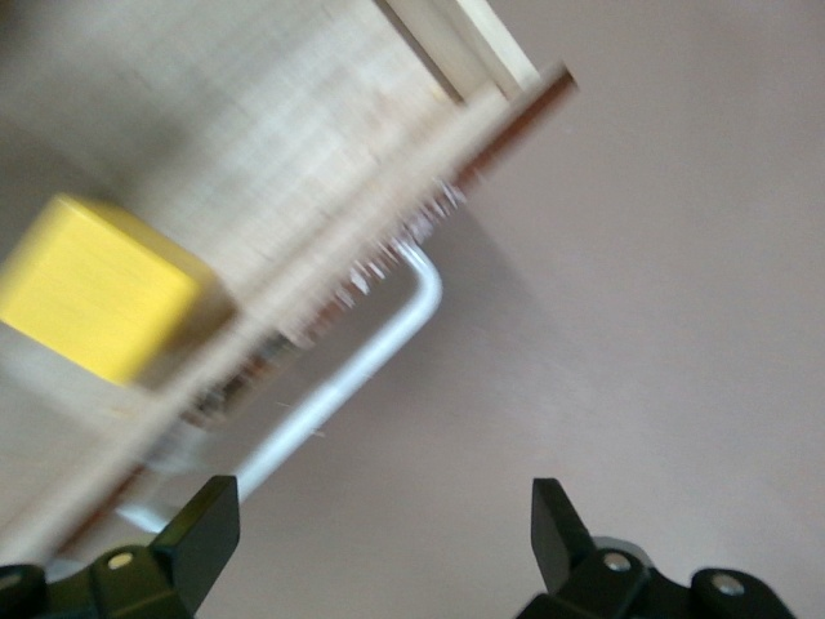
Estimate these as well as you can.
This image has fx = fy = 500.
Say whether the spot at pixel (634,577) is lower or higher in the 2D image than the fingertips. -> lower
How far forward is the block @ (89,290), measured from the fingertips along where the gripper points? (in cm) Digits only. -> 1.5
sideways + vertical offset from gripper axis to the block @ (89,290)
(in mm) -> left by 104, up by 70
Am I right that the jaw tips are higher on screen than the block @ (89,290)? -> no
